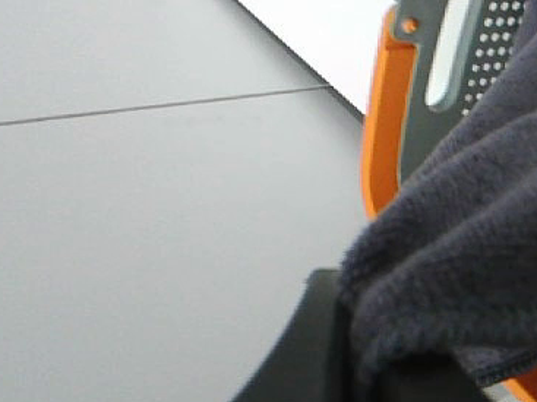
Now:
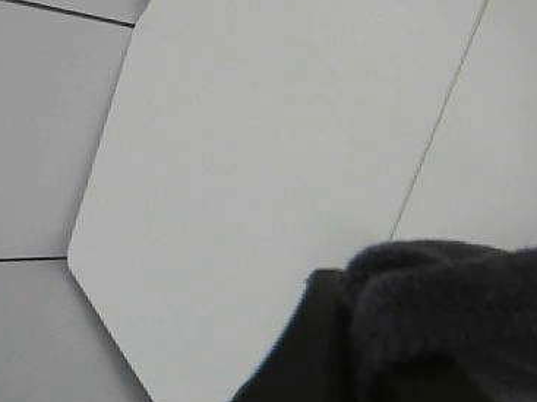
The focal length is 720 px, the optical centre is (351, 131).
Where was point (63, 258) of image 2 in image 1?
out of view
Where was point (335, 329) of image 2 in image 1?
on the gripper
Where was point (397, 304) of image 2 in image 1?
on the gripper
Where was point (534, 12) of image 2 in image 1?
out of view
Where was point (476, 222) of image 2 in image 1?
out of view
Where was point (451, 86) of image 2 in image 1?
out of view
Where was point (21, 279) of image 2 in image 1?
out of view
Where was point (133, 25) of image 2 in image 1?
out of view
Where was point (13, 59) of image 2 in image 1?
out of view
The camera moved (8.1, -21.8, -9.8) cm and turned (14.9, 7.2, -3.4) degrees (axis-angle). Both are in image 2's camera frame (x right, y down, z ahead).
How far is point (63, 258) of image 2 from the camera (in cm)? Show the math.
Match in image 1: out of view, so can't triangulate
Depth ≈ 117.2 cm
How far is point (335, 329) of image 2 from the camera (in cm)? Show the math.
Match in image 1: it moves with the camera, so can't triangulate
Depth ≈ 9.5 cm
